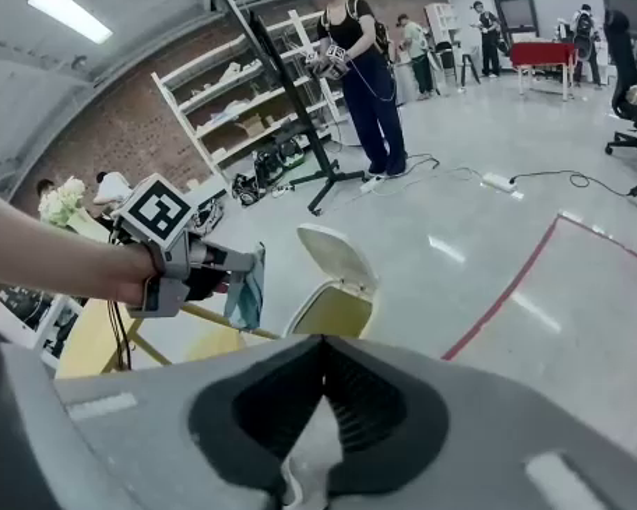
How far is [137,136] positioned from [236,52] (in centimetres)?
191.6

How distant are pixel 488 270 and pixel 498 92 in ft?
11.588

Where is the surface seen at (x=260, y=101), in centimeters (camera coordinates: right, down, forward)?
(-78.5, -201.5, 232.9)

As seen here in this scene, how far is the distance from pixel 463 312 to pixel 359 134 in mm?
1491

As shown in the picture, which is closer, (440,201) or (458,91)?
(440,201)

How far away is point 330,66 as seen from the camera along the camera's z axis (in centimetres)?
96.0

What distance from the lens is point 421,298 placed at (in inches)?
34.40

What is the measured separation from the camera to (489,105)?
190.0 centimetres

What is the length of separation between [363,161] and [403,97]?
236.4 centimetres

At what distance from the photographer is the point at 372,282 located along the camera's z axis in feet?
1.564

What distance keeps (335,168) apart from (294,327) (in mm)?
1875

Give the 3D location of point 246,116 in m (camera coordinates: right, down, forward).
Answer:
(-1.105, -2.064, 2.712)

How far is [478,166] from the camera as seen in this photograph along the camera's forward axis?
4.100ft

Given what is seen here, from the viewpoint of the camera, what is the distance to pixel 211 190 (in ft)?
10.488

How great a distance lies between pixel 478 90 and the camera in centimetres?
244.4

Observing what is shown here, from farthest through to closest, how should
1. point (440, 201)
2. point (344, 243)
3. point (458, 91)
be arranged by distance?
point (458, 91)
point (440, 201)
point (344, 243)

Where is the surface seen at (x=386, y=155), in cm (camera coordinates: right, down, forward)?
(58.7, -85.0, 165.3)

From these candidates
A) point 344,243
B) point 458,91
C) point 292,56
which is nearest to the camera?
point 344,243

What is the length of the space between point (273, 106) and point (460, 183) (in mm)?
2926

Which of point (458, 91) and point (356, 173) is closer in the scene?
point (356, 173)

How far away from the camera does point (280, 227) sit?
1785mm

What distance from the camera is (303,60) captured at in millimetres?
2530

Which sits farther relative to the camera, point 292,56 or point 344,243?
point 292,56
